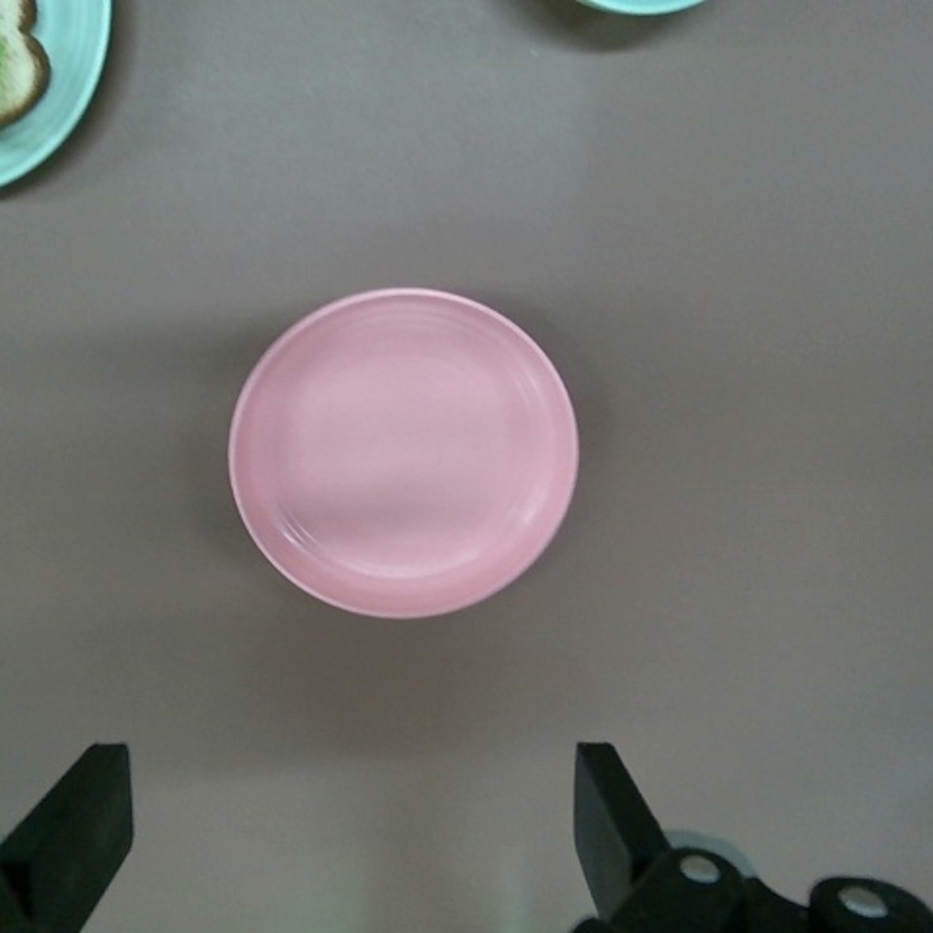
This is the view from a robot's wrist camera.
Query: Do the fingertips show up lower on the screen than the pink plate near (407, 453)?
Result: yes
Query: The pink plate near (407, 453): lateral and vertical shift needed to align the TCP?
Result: right by 0.012 metres, then up by 0.050 metres
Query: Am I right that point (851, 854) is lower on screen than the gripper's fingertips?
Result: yes
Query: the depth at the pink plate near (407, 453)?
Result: 0.449 metres
